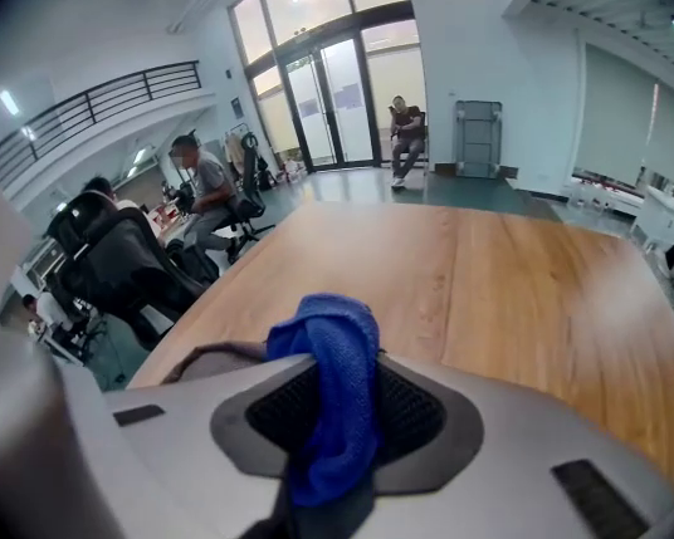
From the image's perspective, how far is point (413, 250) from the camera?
0.334m

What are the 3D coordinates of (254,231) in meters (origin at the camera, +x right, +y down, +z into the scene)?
(-0.926, -0.417, 2.018)

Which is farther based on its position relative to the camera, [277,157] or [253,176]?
[277,157]

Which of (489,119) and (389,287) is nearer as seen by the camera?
(389,287)

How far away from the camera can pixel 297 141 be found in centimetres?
359.0

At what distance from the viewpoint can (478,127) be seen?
180.6 centimetres

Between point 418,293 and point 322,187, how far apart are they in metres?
3.151

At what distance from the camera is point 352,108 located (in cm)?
274.6

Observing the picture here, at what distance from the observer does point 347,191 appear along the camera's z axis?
2.696 metres

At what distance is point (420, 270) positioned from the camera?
0.295m

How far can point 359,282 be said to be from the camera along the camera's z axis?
1.019 feet

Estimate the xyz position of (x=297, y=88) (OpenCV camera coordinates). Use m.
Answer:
(-0.824, -3.538, 2.806)

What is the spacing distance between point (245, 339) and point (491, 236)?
482 millimetres

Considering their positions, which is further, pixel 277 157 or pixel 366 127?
pixel 277 157

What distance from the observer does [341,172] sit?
3.507 metres

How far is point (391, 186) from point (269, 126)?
3336 millimetres

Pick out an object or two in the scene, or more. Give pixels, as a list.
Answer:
- blue cloth (332, 373)

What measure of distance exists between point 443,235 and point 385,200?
209.1 cm
